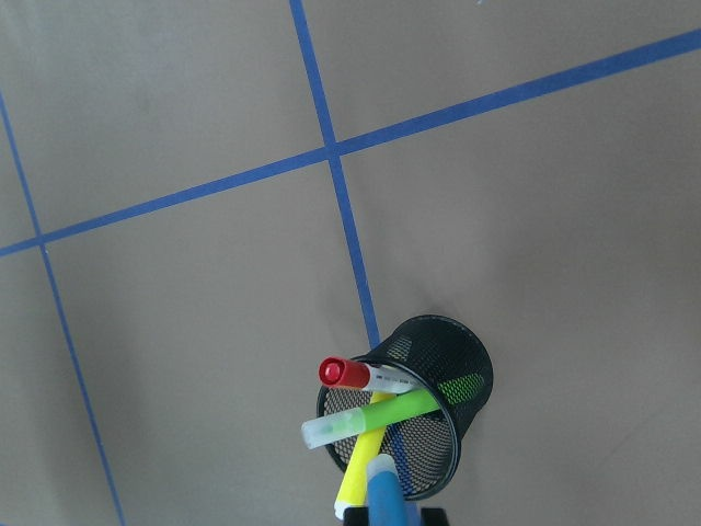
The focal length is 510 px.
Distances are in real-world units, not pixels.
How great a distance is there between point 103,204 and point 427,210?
1.130ft

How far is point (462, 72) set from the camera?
0.325 m

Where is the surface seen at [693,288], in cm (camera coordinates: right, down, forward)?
(19.6, 1.6, 28.8)

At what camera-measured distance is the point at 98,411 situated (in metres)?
0.586

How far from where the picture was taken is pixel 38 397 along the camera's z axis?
2.108 ft

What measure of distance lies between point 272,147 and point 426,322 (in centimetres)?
18.4

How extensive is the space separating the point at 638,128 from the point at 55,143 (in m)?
0.535

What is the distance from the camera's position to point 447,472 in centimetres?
26.7

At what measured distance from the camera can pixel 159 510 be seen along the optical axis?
566mm

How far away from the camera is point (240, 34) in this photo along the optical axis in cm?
39.8

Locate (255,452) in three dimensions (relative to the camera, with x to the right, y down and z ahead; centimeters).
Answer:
(-9.0, 18.0, 47.7)

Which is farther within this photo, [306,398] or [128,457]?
[128,457]

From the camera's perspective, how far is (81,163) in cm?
51.7

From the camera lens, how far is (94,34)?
472mm

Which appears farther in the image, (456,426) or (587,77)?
(587,77)

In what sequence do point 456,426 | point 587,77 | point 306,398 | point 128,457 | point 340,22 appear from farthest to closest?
1. point 128,457
2. point 306,398
3. point 340,22
4. point 587,77
5. point 456,426

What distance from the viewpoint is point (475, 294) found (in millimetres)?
349

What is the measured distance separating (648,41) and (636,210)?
9.3cm

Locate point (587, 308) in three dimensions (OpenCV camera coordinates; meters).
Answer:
(0.148, 0.030, 0.317)

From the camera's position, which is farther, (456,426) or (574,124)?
(574,124)

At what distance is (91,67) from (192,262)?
0.213m

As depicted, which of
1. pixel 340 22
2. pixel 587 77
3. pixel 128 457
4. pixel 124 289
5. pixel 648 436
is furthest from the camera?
pixel 128 457

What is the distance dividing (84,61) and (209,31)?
0.526ft
